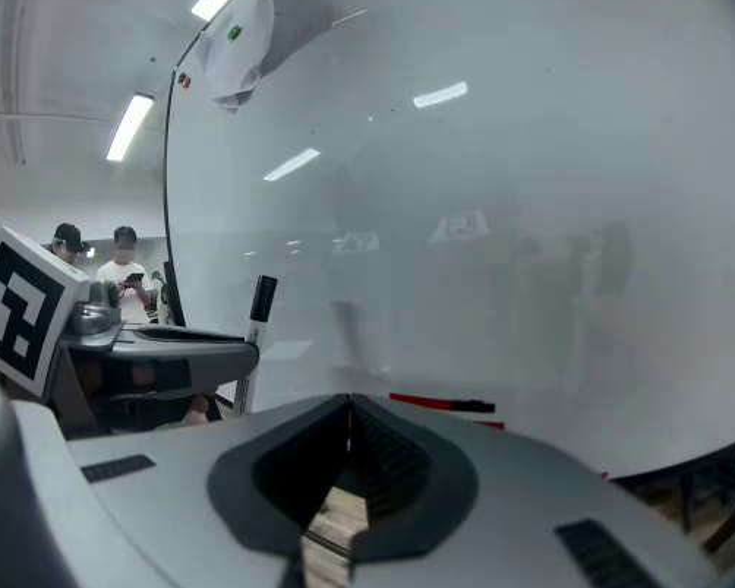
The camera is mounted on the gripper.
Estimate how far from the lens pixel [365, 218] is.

About 18 centimetres

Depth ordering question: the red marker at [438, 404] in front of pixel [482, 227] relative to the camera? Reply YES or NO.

NO

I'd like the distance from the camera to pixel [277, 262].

About 23 centimetres

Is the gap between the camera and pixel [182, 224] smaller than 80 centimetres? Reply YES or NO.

YES

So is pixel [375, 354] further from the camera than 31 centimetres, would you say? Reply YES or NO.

NO

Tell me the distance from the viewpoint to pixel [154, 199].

About 280 centimetres

